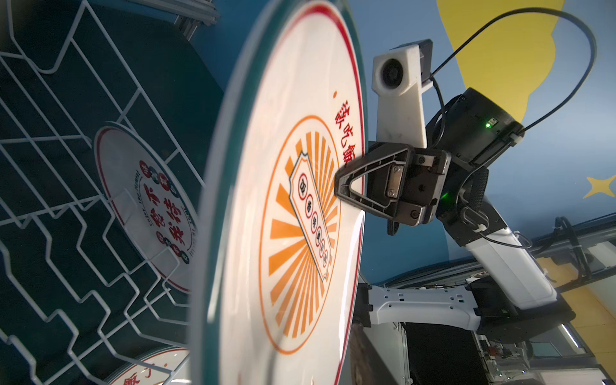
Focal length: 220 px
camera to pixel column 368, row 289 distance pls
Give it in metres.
0.488 m.
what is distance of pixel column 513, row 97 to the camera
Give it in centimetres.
49.3 cm.
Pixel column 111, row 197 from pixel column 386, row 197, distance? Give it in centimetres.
33.9 cm.
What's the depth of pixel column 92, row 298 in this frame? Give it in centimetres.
24.8 cm.
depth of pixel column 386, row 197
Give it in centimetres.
20.0 cm.
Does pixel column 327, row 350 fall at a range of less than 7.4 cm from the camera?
No.
